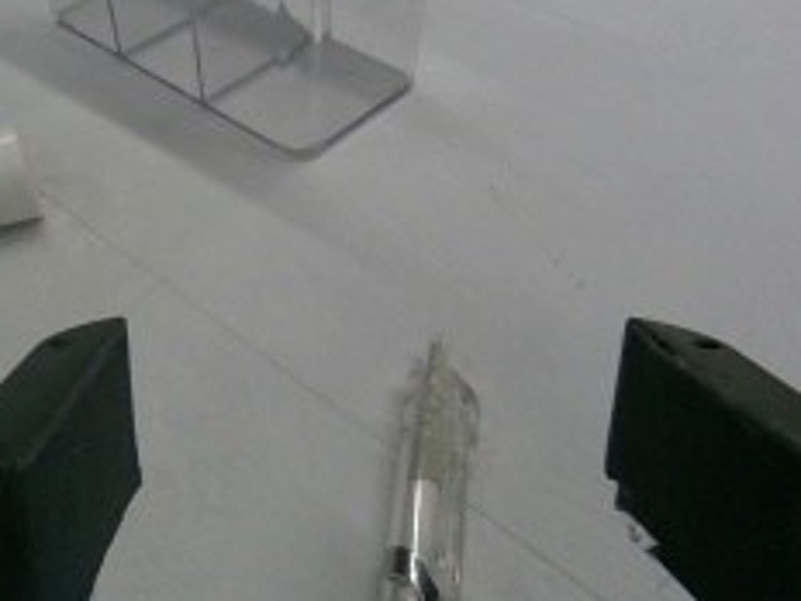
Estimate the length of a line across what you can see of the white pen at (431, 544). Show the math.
Real size ≈ 1.4 cm
Edges: (392, 539), (460, 548)
Size in the image = √((460 - 392)² + (548 - 539)²) = 69 px
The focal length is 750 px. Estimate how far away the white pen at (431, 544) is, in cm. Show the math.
Distance from the camera = focal length × real size / size in the image = 750 × 1.4 / 69 = 15.2 cm
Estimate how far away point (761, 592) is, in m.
0.07
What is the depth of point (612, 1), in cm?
28.5
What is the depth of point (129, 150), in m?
0.23
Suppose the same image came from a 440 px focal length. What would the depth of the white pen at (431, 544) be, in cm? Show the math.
Distance from the camera = focal length × real size / size in the image = 440 × 1.4 / 69 = 8.9 cm
